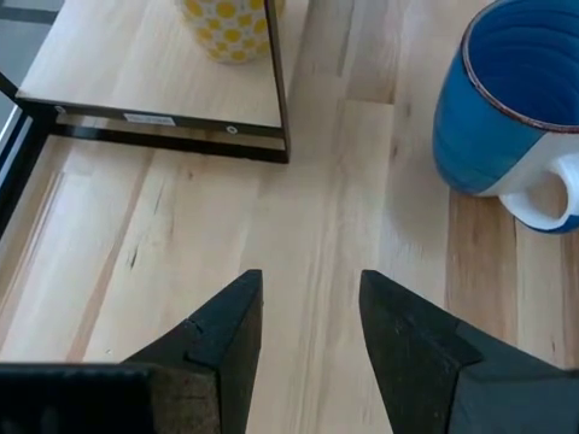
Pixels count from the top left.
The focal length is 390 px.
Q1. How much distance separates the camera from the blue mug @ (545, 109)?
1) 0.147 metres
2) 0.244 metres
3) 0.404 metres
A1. 2

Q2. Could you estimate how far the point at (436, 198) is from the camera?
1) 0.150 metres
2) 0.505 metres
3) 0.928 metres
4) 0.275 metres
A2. 4

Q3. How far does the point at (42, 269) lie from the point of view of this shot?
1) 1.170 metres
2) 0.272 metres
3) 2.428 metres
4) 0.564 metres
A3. 2

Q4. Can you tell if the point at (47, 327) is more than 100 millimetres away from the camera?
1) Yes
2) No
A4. 1

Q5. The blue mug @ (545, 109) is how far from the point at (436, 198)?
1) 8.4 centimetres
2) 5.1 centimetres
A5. 1

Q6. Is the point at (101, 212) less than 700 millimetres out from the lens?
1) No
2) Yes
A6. 2

